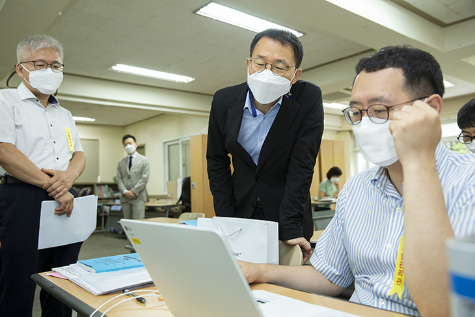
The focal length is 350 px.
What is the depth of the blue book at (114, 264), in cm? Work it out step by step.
Edges: (81, 267), (140, 259)
True size ~ 21.5 cm
Apparent size = sqrt((140 - 81)**2 + (267 - 259)**2) = 60 px
Distance = focal length * true size / apparent size = 350 * 21.5 / 60 = 125.4 cm
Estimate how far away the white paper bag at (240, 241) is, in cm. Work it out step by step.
Edges: (196, 224), (278, 233)
True size ~ 28.7 cm
Apparent size = sqrt((278 - 196)**2 + (233 - 224)**2) = 82 px
Distance = focal length * true size / apparent size = 350 * 28.7 / 82 = 122.5 cm
